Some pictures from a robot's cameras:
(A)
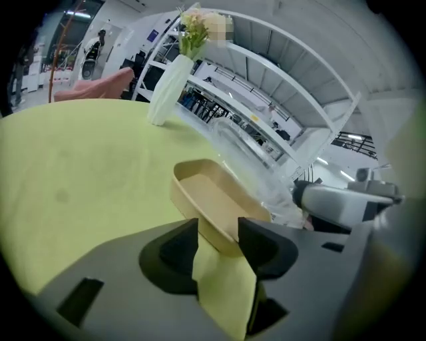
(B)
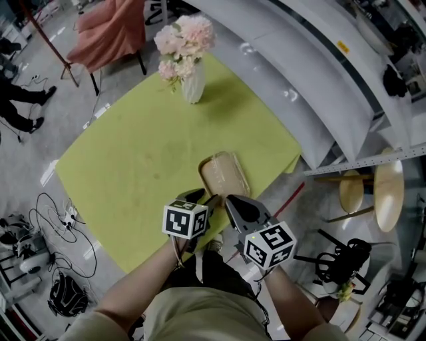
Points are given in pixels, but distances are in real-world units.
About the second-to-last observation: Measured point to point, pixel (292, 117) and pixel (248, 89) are 5.054 m apart.
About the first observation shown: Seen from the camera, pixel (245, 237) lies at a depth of 0.060 m.
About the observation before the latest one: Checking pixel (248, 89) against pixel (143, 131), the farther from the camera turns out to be pixel (248, 89).
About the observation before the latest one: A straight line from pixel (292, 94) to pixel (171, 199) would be 1.127 m long.
